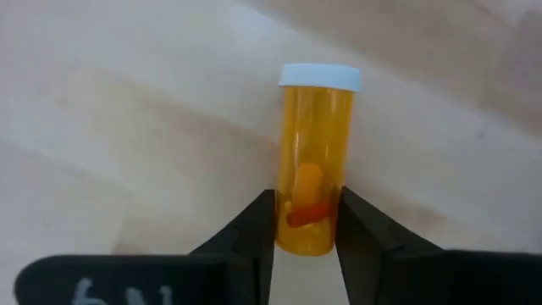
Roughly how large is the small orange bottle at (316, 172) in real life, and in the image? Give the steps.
Real size ≈ 6.3 cm
Endpoints: (314, 255), (319, 63)
Size in the image = √((319 − 314)² + (255 − 63)²) = 192 px
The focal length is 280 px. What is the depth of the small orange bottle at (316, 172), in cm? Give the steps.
Distance = focal length × real size ÷ size in the image = 280 × 6.3 ÷ 192 = 9.2 cm
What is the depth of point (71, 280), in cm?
3.6
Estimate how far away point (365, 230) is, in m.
0.073
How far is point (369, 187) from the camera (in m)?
0.113
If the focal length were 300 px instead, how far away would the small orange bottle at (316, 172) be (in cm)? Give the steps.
Distance = focal length × real size ÷ size in the image = 300 × 6.3 ÷ 192 = 9.8 cm
